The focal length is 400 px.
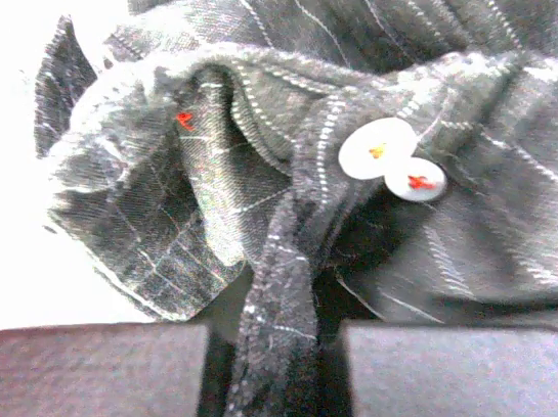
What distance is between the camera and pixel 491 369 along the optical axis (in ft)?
0.103

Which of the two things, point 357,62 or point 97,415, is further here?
point 357,62

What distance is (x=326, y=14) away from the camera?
0.383 feet

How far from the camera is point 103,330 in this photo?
35mm

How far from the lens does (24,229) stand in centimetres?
25.5

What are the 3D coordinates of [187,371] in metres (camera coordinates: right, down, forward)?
(-0.009, 0.015, 0.038)

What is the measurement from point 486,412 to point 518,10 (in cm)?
11.3

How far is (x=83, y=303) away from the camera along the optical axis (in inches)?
10.46

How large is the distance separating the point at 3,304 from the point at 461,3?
322 mm

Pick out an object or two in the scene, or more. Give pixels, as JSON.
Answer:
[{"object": "charcoal grey pinstriped shirt", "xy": [269, 166]}]

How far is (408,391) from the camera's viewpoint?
31 mm

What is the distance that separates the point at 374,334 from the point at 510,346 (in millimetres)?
11

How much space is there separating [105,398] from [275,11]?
0.110 meters

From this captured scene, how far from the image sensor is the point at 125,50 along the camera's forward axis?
0.373ft

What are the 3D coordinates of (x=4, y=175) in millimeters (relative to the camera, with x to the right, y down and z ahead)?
(-164, -20, 243)

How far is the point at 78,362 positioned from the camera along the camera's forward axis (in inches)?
1.30

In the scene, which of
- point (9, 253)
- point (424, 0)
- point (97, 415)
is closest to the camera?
point (97, 415)

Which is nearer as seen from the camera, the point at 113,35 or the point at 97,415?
the point at 97,415
